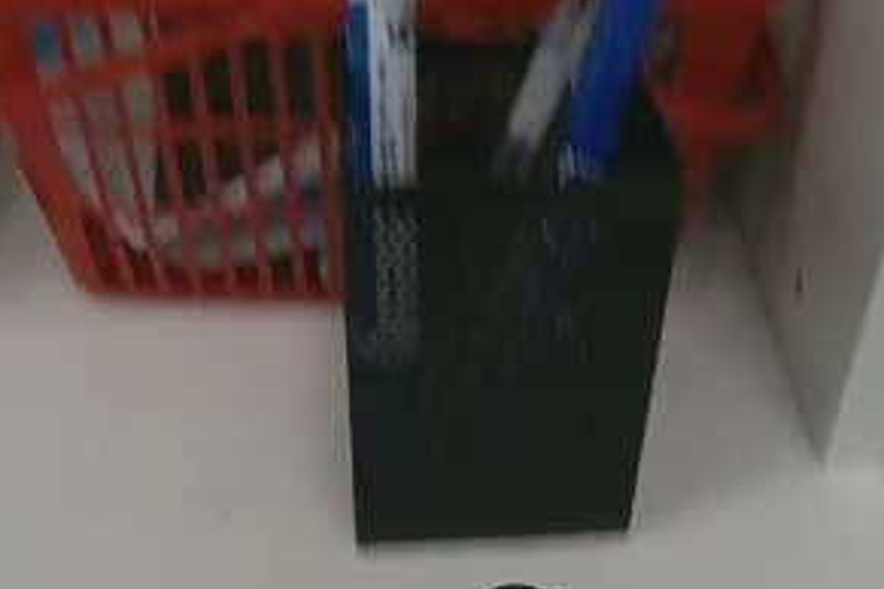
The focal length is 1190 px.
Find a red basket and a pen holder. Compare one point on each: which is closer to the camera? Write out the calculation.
Red basket: at (147, 92), depth ≈ 33.1 cm
Pen holder: at (505, 305), depth ≈ 25.9 cm
Compare the depths: 25.9 < 33.1
Closer: pen holder
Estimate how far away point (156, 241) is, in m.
0.361
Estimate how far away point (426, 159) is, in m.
0.307
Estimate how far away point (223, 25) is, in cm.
29.7
